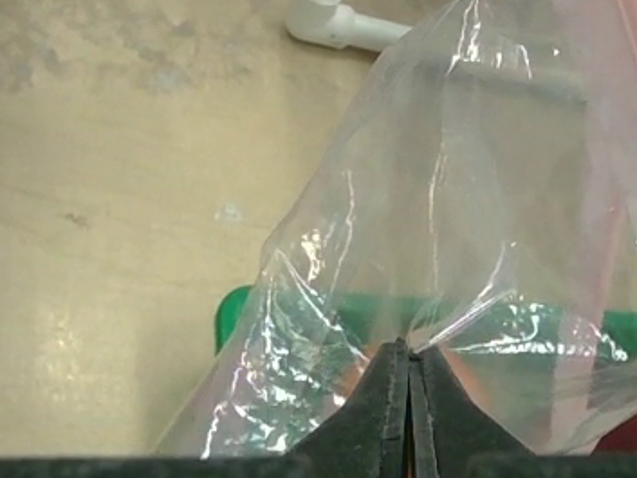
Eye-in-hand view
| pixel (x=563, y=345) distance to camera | 16cm |
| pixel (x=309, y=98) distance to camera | 58cm |
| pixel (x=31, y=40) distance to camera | 52cm |
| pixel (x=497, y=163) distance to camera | 16cm |
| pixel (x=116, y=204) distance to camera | 48cm |
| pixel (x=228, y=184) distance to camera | 51cm |
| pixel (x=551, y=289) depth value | 15cm |
